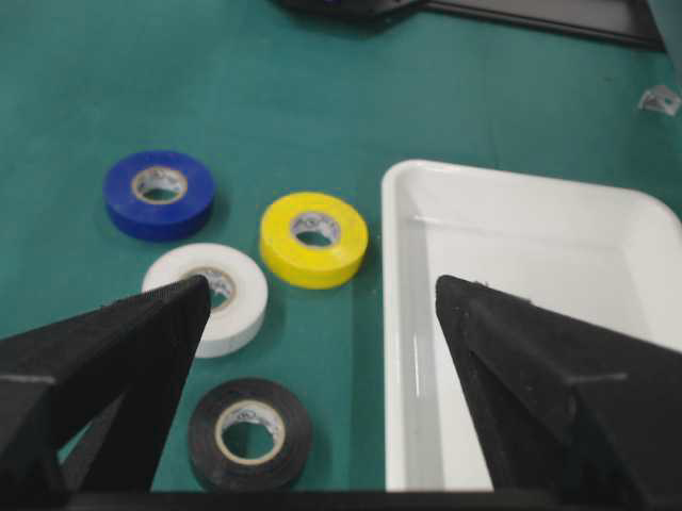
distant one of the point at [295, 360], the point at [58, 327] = The point at [295, 360]
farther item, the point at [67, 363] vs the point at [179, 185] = The point at [179, 185]
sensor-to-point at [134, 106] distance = 54 centimeters
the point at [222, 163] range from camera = 52 centimeters
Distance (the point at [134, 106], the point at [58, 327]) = 47 centimeters
